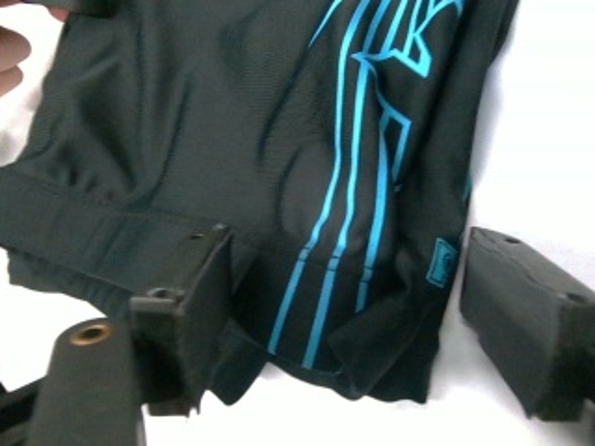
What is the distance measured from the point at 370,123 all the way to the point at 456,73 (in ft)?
0.091

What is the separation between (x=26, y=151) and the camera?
0.164m

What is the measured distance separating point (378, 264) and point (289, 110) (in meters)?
0.057

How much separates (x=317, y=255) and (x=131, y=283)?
56 mm

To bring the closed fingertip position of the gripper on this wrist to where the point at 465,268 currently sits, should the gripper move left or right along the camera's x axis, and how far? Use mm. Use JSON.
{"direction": "right", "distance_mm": 25}

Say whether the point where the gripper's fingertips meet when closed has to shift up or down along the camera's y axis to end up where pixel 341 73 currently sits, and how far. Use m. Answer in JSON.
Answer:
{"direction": "up", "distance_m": 0.048}

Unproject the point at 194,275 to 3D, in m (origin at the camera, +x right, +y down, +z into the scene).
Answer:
(-0.019, 0.010, 0.075)

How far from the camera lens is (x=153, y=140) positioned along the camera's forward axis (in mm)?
154

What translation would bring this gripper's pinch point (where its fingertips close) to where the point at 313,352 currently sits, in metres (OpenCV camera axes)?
(-0.008, 0.026, -0.009)

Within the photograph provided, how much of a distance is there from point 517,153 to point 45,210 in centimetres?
16.3

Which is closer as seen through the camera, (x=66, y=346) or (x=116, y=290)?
(x=66, y=346)

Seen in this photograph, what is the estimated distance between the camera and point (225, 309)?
0.305 ft

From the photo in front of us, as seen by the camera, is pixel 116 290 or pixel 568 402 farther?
pixel 116 290

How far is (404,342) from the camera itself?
97 millimetres

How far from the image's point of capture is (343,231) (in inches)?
4.04

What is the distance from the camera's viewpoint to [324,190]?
0.359 feet

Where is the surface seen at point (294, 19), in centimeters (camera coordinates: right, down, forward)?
(-0.1, -6.7, 13.3)

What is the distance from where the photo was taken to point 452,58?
0.351ft

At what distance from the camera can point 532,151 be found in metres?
0.105

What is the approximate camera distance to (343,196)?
105 millimetres

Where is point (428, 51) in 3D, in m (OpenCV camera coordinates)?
(0.034, -0.044, 0.103)

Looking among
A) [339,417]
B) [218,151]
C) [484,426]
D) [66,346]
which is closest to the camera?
[66,346]

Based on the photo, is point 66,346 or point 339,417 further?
point 339,417

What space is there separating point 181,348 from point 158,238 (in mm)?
60

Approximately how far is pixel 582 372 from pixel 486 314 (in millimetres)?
19

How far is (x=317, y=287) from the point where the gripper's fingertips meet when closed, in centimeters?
1.4

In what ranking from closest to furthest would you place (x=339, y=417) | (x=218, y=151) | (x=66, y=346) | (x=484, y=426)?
(x=66, y=346)
(x=484, y=426)
(x=339, y=417)
(x=218, y=151)
